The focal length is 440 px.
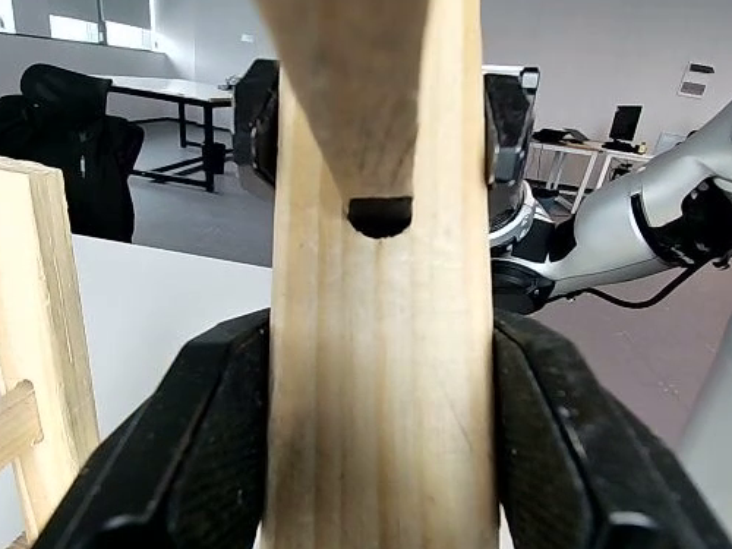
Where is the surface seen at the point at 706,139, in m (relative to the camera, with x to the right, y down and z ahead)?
(0.235, -0.093, 0.311)

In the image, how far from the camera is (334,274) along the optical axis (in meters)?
0.08

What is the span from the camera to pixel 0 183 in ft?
0.56

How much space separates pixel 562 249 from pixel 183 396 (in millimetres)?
356

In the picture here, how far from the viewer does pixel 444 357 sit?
76 millimetres

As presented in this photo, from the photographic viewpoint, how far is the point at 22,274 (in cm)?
18.0

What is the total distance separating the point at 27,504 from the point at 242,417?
21.5cm

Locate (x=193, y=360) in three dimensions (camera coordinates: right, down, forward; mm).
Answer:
(-28, 14, 71)

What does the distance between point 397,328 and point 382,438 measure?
19mm

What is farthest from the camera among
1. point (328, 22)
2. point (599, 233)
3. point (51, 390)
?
point (599, 233)

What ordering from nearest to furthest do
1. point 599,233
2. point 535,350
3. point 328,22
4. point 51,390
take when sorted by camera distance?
point 328,22
point 535,350
point 51,390
point 599,233

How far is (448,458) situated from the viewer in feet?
0.24

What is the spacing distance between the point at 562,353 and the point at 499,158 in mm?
39

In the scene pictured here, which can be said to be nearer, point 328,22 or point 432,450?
point 328,22

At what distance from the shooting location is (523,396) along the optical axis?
0.07 meters

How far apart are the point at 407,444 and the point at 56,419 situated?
19.4cm

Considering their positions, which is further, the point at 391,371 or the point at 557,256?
the point at 557,256

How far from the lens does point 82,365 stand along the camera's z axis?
8.13 inches

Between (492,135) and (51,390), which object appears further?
(51,390)

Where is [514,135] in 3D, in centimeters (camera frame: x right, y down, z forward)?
(3.1, -2.9, 9.4)

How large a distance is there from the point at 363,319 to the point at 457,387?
2.0 cm

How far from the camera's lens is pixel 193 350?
74mm

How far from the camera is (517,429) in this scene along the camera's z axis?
7.0cm
